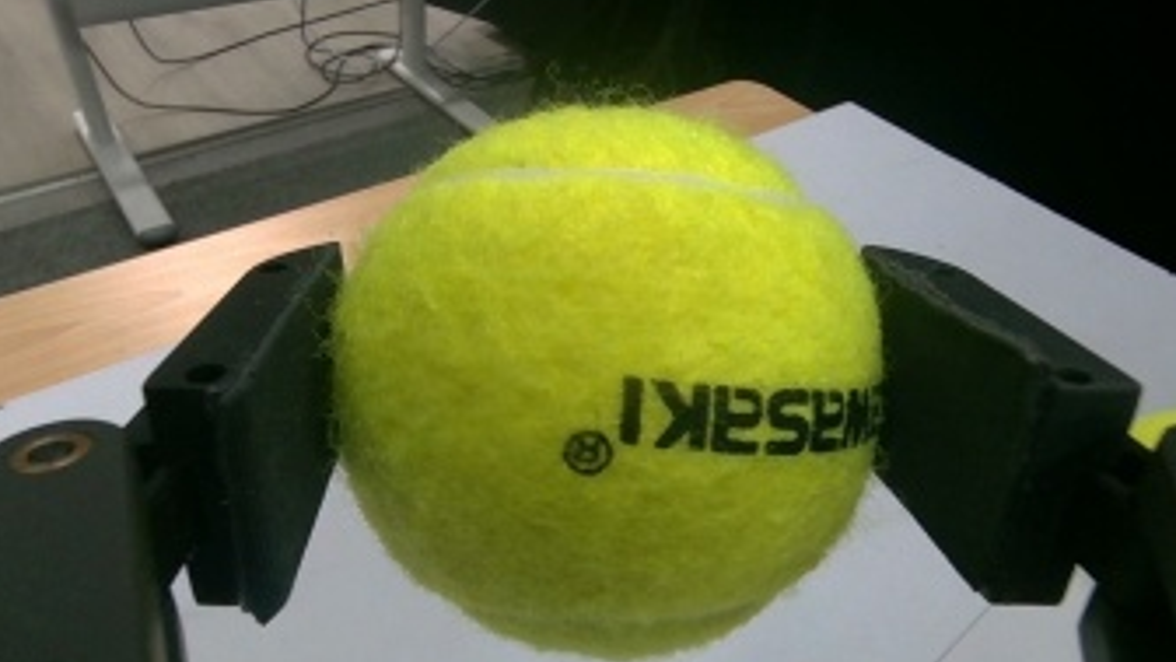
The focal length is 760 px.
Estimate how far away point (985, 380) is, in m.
0.083
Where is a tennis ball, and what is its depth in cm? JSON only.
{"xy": [607, 313], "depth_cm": 8.0}
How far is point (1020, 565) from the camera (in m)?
0.082
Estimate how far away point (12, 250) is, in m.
1.380
